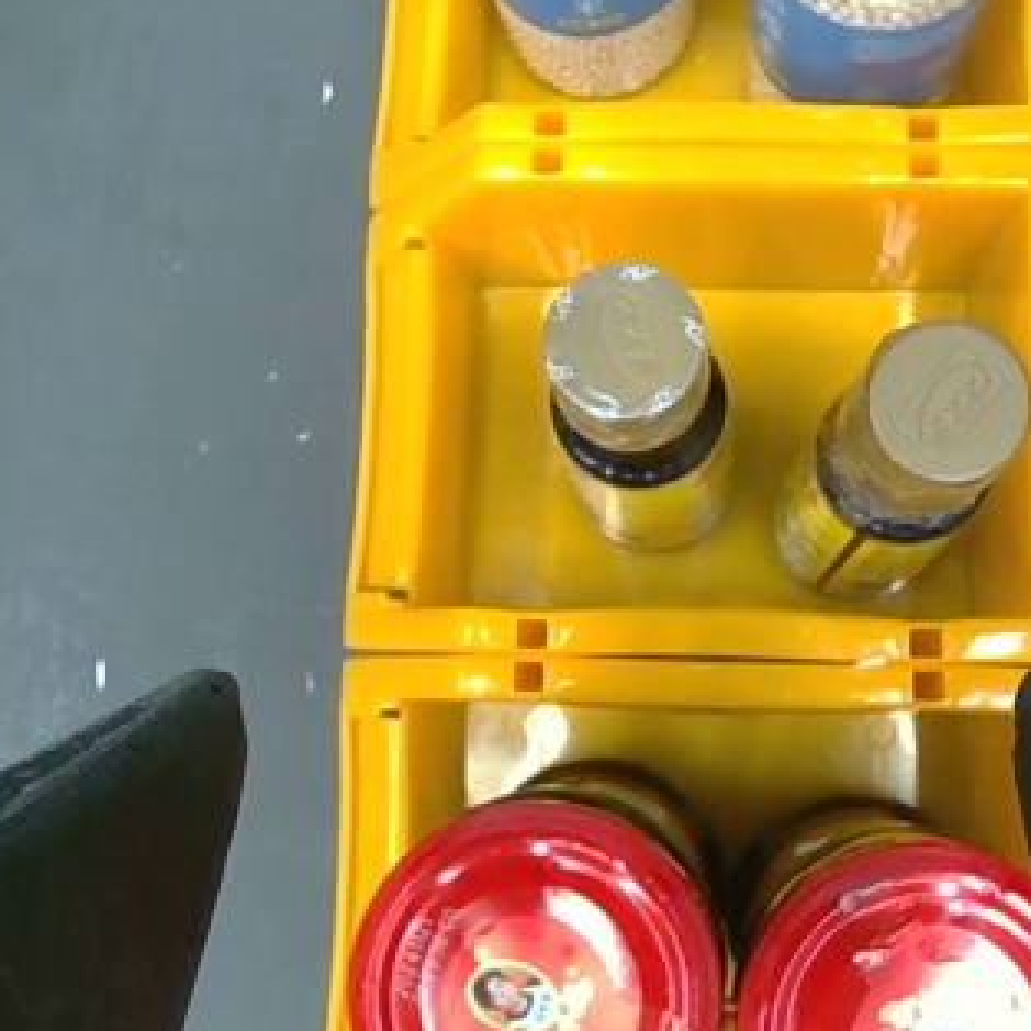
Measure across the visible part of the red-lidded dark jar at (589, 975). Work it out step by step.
Physical span ~ 6.5 cm
Endpoints: (350, 975), (723, 975)
Span in the image = 723 - 350 = 373 px
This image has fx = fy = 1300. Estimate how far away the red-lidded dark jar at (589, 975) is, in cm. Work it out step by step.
Depth = focal length * physical span / span in the image = 1300 * 6.5 / 373 = 22.7 cm
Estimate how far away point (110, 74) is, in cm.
39.7
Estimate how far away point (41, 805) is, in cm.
10.0
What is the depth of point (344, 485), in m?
0.377
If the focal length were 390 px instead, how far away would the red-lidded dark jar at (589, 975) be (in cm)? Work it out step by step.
Depth = focal length * physical span / span in the image = 390 * 6.5 / 373 = 6.8 cm
